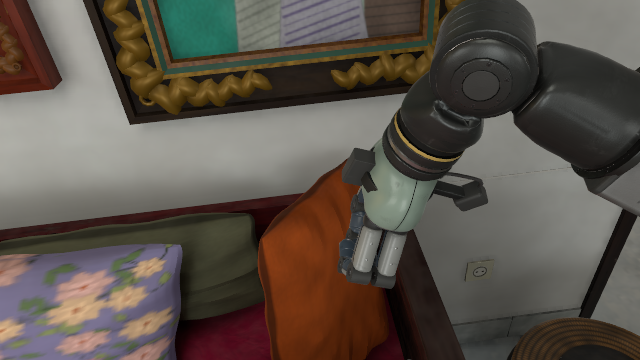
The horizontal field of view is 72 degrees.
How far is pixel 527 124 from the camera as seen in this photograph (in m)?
0.271

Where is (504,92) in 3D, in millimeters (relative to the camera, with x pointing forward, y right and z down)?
(259, 109, -52)

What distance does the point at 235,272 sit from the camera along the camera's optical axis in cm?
95.5

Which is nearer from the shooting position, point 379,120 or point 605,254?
point 379,120

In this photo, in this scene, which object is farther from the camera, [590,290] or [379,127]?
[590,290]

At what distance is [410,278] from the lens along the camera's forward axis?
32.79 inches

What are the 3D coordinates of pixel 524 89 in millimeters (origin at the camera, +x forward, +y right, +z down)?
(259, 121, -53)

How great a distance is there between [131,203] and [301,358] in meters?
0.592

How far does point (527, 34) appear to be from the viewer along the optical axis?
25.4 cm

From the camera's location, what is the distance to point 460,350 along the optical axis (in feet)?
2.320

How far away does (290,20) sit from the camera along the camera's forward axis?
2.829 feet

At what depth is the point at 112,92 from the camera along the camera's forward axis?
0.932 m

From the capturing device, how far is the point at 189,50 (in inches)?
34.54

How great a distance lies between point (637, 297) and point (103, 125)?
1940mm

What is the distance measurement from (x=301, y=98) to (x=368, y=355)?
1.840 feet

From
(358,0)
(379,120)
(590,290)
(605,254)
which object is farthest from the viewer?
(590,290)

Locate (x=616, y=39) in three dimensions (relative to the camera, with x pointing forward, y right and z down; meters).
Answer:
(0.973, 0.657, -0.311)

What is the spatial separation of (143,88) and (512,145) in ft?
2.883

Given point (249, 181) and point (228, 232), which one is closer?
point (228, 232)

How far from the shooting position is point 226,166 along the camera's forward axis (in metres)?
1.068

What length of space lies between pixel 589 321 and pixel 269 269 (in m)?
0.913

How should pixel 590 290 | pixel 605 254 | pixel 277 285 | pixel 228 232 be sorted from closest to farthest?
pixel 277 285 → pixel 228 232 → pixel 605 254 → pixel 590 290

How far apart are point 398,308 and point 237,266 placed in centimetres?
38.8
